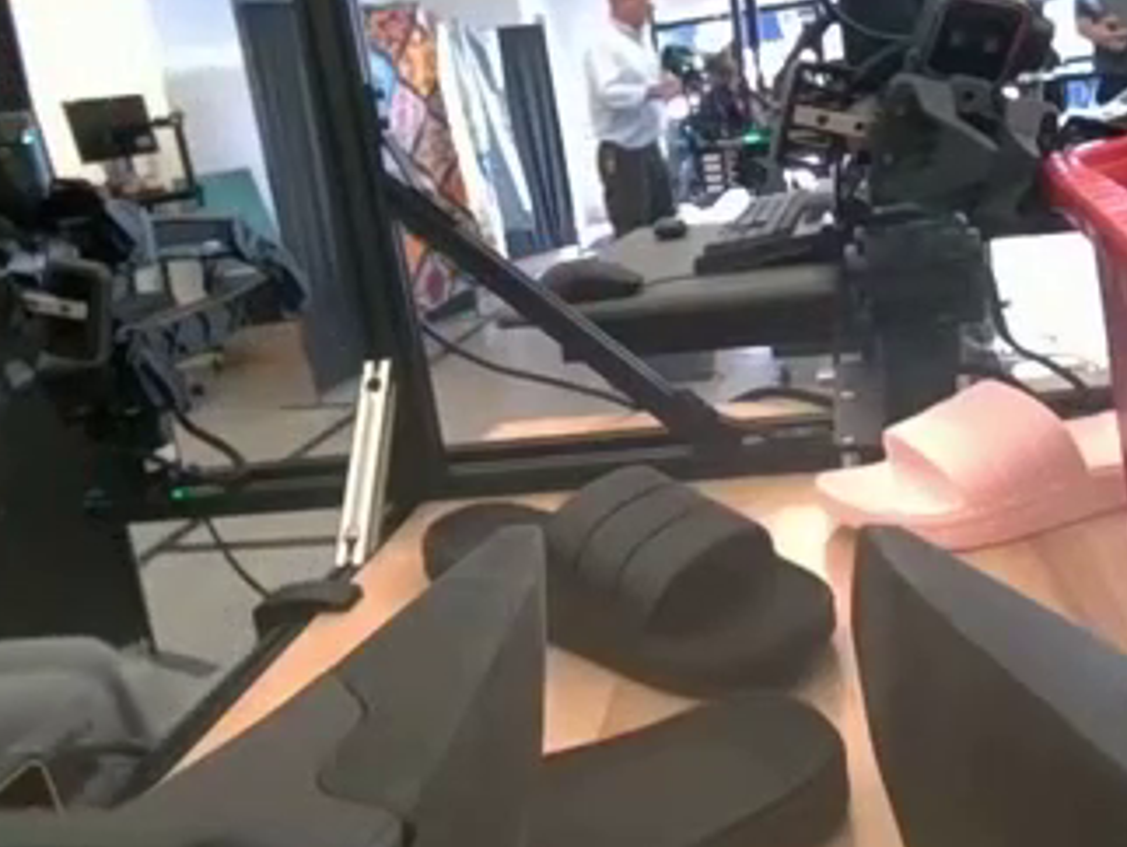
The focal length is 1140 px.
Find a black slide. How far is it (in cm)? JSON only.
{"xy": [680, 603], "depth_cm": 50.7}
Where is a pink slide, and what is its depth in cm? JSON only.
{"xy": [1002, 470], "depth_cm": 61.2}
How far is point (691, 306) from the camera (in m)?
1.078
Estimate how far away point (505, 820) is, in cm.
8.2
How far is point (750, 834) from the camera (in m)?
0.385
